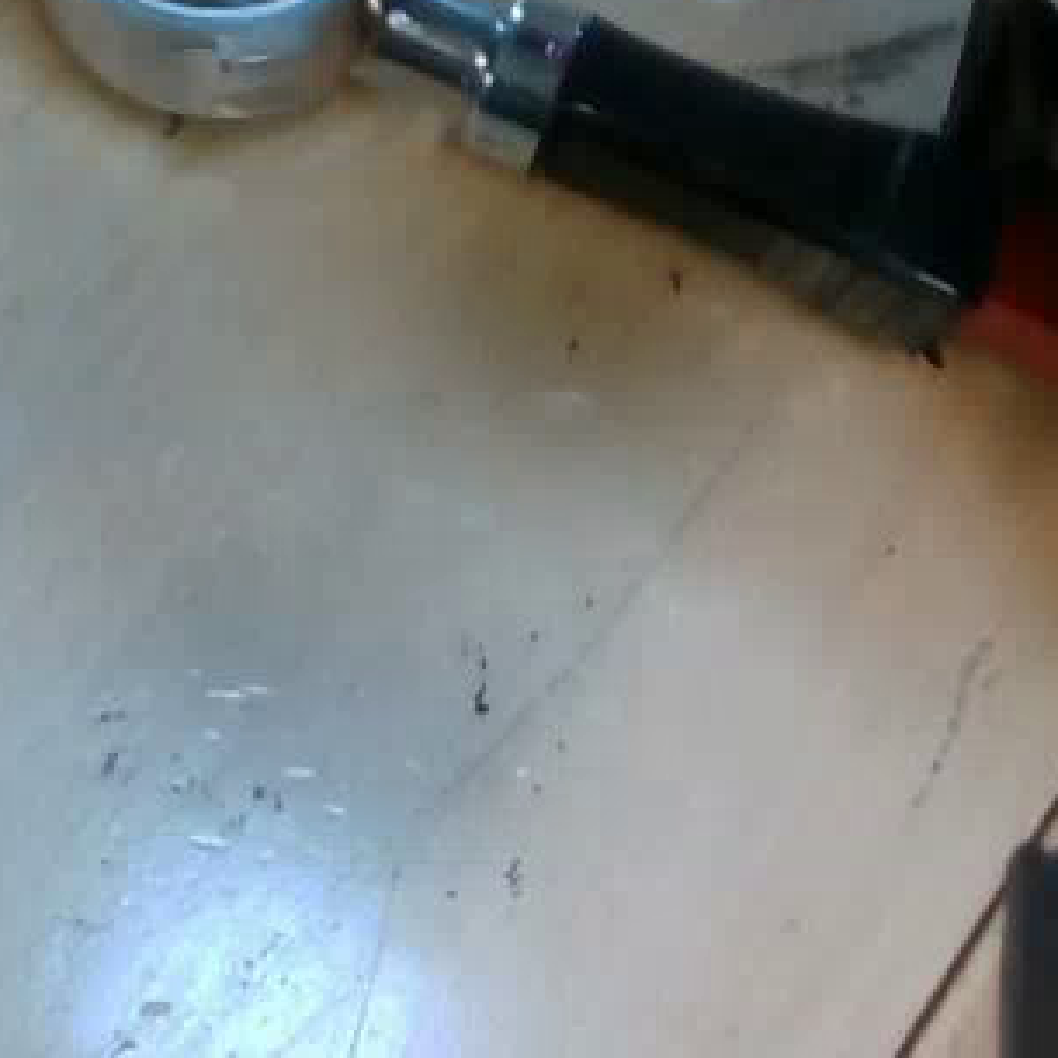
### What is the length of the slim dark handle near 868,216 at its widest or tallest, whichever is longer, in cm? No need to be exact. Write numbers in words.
Seven centimetres.

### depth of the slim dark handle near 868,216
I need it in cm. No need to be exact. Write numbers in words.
Thirty-one centimetres.

